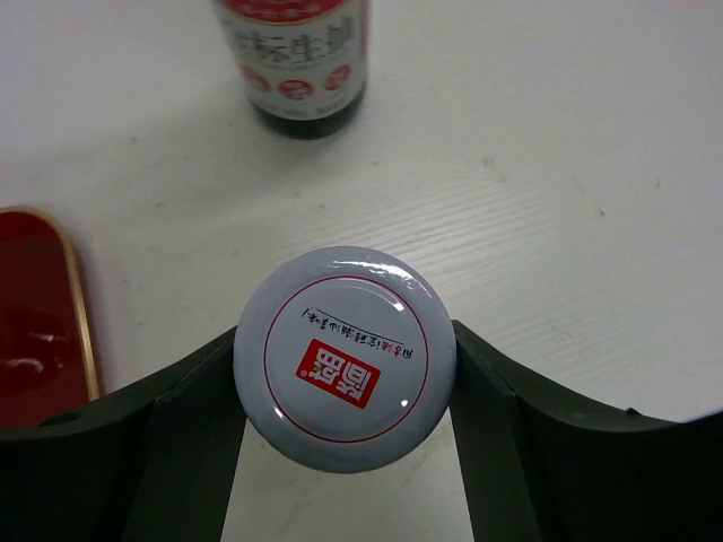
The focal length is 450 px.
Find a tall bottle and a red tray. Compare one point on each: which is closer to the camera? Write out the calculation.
Tall bottle: at (299, 50), depth ≈ 16.7 cm
Red tray: at (49, 375), depth ≈ 21.5 cm
Compare the depths: 16.7 < 21.5
Closer: tall bottle
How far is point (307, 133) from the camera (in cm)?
24.2
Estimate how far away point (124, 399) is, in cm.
8.5
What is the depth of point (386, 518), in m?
0.209
